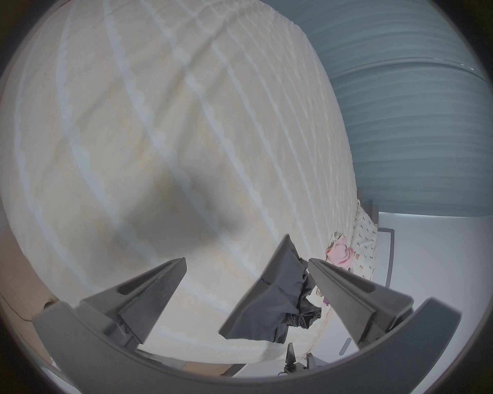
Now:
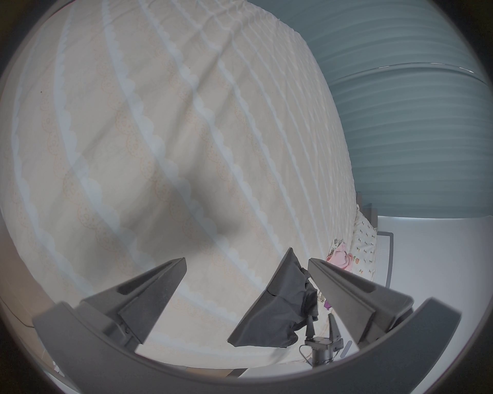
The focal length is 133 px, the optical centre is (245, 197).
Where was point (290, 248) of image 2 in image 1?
[287, 235]
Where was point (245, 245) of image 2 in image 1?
[236, 225]
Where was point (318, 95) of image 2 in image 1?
[317, 85]
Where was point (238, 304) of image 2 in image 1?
[229, 291]
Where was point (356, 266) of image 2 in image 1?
[356, 261]
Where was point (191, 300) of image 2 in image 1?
hidden
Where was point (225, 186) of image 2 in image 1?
[215, 160]
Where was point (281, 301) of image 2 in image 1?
[276, 290]
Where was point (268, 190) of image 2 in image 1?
[262, 169]
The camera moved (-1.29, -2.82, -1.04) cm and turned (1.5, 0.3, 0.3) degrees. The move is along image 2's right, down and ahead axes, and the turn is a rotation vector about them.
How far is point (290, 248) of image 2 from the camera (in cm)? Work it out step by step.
Same point in image 1: (287, 235)
Lens distortion: small
Without the rotation = (287, 235) rotated by (-1.5, -0.3, -0.3) degrees = (287, 239)
Parallax in y = 239 − 248 = -9 px, too small to triangulate
Estimated depth ≈ 27.9 cm
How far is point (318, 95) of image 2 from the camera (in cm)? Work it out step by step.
Same point in image 1: (317, 85)
Lens distortion: too large to triangulate
Estimated depth ≈ 46.9 cm
